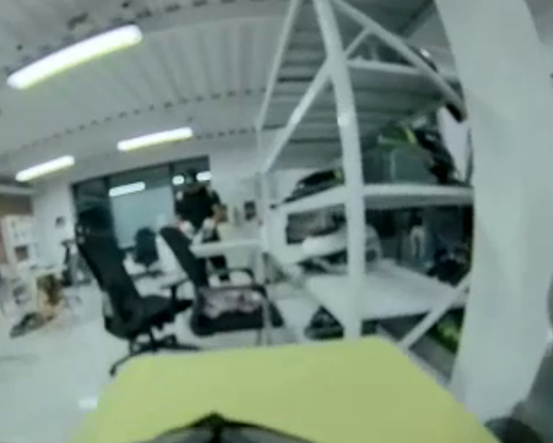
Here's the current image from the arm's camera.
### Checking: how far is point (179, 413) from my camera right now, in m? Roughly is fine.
0.34 metres

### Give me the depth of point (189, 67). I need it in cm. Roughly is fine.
310 centimetres

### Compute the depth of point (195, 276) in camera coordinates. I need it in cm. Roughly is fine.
128 centimetres

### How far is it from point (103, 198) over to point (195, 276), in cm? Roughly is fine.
462 centimetres

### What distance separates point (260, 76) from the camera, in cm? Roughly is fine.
366 centimetres

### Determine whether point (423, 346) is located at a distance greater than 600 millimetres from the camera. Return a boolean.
True

